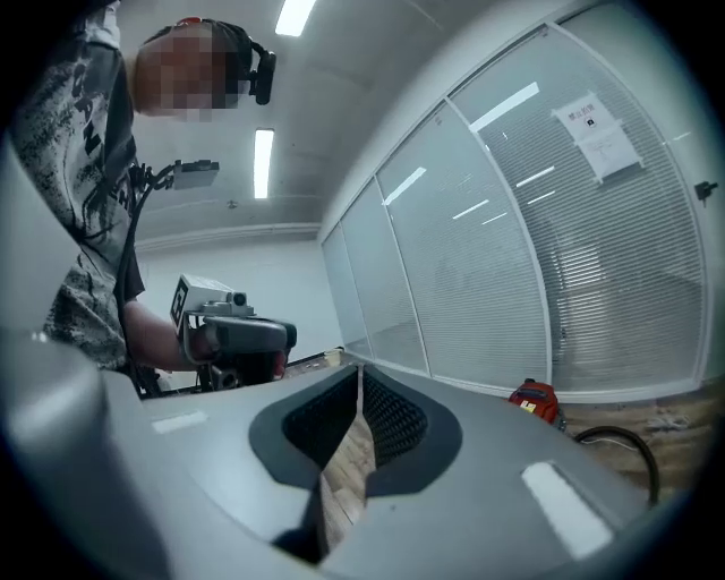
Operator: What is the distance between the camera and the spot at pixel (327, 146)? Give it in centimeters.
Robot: ~232.7cm
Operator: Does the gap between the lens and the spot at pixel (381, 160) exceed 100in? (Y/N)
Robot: N
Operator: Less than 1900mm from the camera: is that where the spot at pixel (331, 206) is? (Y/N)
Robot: N
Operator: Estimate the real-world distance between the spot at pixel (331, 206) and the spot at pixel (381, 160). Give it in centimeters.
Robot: ~148.3cm
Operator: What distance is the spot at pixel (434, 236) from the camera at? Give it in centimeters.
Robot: ~135.0cm
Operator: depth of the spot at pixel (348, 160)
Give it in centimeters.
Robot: ~222.2cm
